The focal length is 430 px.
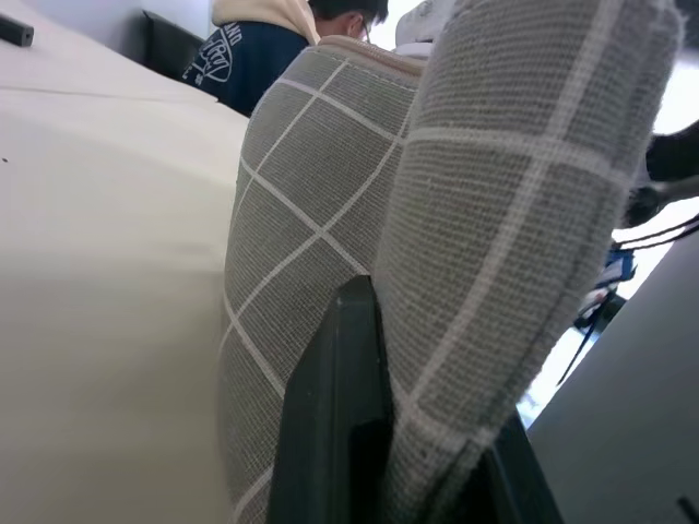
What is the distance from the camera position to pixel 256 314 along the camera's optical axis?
0.115 meters

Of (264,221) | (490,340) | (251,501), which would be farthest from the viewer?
(264,221)

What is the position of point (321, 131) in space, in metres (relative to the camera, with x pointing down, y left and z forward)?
(-0.040, 0.008, 0.130)

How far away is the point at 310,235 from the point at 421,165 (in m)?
0.051

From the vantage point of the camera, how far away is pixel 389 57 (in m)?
0.127

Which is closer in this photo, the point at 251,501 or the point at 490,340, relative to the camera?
the point at 490,340

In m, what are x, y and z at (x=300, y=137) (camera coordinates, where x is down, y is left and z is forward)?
(-0.040, 0.015, 0.135)

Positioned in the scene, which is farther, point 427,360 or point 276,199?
point 276,199

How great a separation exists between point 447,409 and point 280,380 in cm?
5.1

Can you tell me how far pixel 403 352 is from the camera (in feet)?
0.206

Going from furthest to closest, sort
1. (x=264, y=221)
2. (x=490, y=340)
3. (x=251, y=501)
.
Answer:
(x=264, y=221)
(x=251, y=501)
(x=490, y=340)

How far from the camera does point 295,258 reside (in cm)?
11.6

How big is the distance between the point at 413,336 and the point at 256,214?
0.086 meters

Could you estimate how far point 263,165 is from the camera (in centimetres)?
14.2

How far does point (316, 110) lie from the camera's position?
13.5 centimetres

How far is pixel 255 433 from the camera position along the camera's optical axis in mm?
96

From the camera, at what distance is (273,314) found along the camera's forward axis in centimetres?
11.1

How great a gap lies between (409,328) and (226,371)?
70 mm

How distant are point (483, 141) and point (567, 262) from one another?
0.021 metres

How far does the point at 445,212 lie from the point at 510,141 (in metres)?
0.014

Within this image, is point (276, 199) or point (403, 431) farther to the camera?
point (276, 199)

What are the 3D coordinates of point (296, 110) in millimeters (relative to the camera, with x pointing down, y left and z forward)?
(-51, 17, 142)

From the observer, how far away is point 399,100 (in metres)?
0.116
